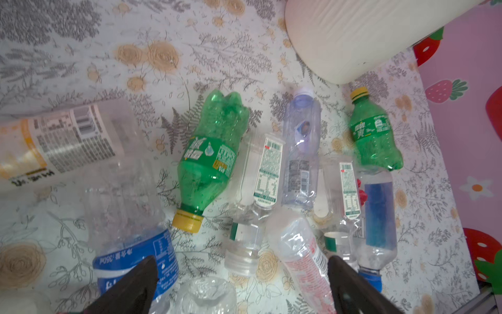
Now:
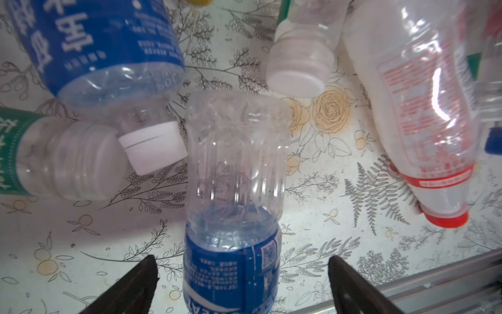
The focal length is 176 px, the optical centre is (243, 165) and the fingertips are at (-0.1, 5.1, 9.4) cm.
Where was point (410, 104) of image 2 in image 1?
[301, 277]
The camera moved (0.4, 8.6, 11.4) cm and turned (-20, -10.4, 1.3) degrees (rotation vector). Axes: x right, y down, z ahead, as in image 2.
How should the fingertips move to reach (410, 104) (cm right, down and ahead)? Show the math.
In image 1: (301, 277)
Lens distortion: small, but non-square pixels can throw off triangulation
Estimated depth ~ 11.6 cm
Right of the camera ~ 11.0 cm
Down from the camera ~ -3.8 cm
Offset = (right, down, depth) - fingertips = (11.0, -3.8, 11.6) - (-0.1, 5.1, 9.4) = (11.1, -8.9, 2.2) cm
Would closing now pinch that exact spot? no
